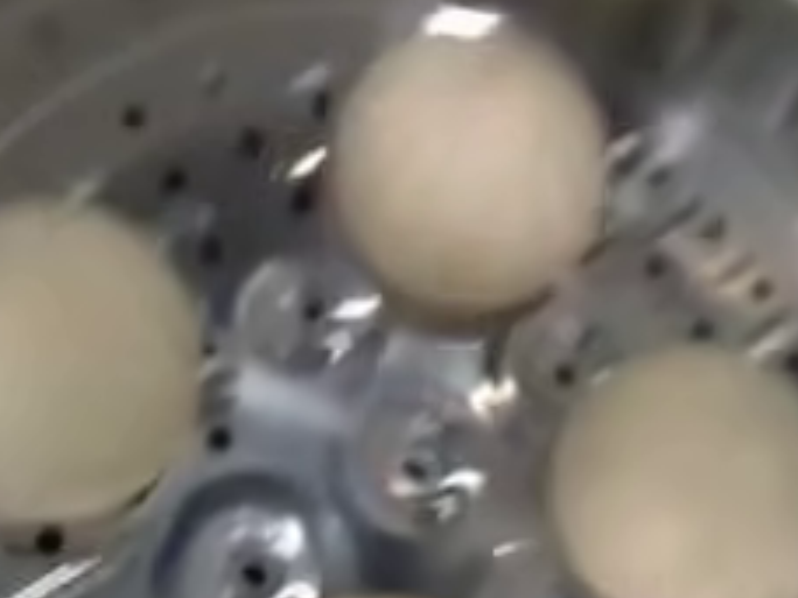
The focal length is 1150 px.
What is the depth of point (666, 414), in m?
0.27
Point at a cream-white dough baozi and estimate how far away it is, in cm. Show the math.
Location: (43, 323)
Edge pixels: (26, 204), (49, 521)
Apparent size = √((49 - 26)² + (521 - 204)²) = 318 px
Physical size ≈ 7.0 cm
Distance from the camera = focal length × physical size / apparent size = 1150 × 7.0 / 318 = 25.3 cm
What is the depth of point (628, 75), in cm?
33.0
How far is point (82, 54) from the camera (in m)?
0.30
